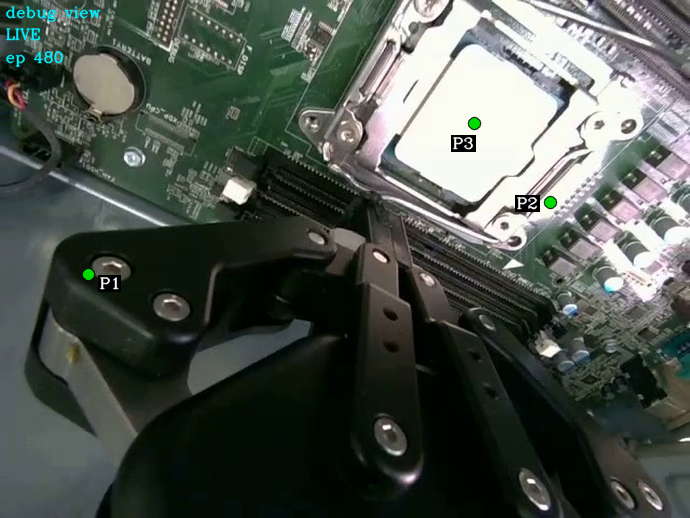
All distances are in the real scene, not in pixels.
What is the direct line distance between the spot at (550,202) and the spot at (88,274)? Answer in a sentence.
They're about 156 mm apart.
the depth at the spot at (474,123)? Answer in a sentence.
I'd estimate 142 mm.
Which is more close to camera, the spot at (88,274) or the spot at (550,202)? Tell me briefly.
The spot at (88,274), it seems.
